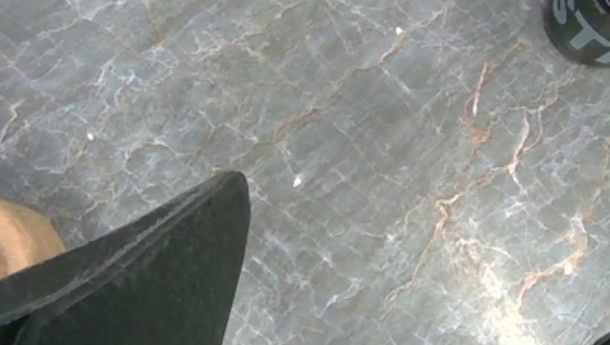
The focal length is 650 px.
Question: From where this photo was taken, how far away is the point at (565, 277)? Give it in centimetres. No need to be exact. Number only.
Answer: 36

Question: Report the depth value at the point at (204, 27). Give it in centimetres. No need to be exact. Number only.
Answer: 37

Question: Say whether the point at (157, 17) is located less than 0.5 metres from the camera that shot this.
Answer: Yes.

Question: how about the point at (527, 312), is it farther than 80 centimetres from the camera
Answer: No.

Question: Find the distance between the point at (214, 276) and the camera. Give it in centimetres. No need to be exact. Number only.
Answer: 14

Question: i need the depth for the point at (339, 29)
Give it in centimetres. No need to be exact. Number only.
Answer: 38

